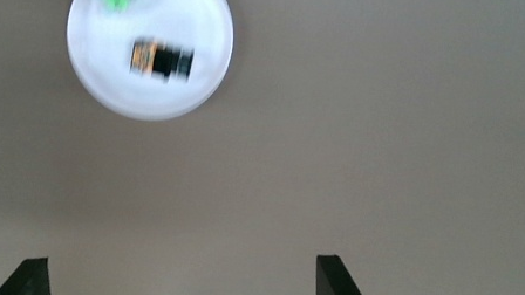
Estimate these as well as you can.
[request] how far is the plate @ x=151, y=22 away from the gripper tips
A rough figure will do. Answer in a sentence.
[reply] That's about 383 mm.
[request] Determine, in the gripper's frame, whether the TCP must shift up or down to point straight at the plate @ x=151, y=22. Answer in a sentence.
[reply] You'd move up.
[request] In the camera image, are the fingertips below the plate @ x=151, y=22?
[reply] Yes.
